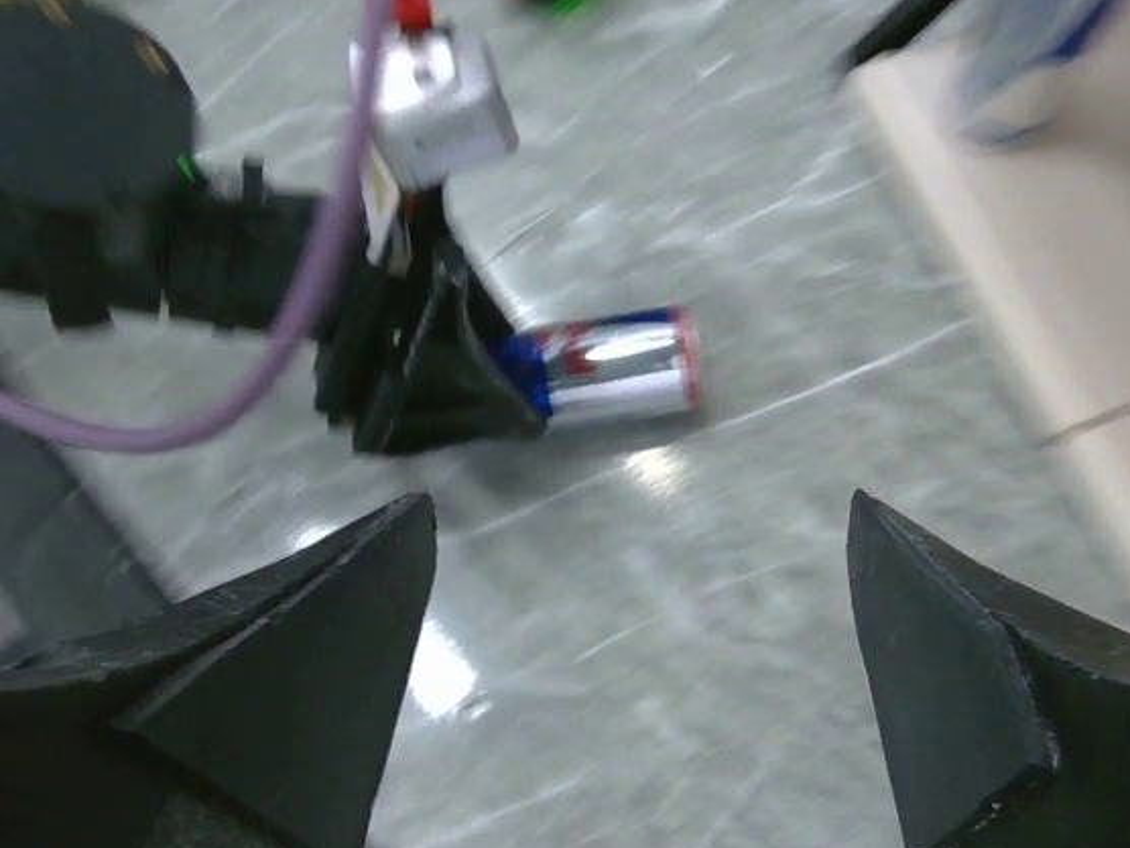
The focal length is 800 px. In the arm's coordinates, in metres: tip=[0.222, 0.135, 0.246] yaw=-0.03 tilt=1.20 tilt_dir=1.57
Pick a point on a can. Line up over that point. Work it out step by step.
Can: at (631, 367)
Where the gripper would land: (696, 616)
Error right in the picture ≈ -0.028 m
Error up in the picture ≈ 0.110 m
Picture right, in the arm's axes = (cos(yaw), sin(yaw)) = (cos(-0.03), sin(-0.03)) = (1.000, -0.030)
Picture up, in the arm's axes = (-sin(yaw), cos(yaw)) = (0.030, 1.000)
Move = error right × picture right + error up × picture up = -0.028 × (1.000, -0.030) + 0.110 × (0.030, 1.000) = (-0.025, 0.111) m
Goal = tip + move = (0.222, 0.135) + (-0.025, 0.111) = (0.197, 0.246) m
Distance to move = √((-0.025)² + 0.111²) = 0.114 m
Lined up before the move (within 0.02 m)? 0.114 ≥ 0.02, so no
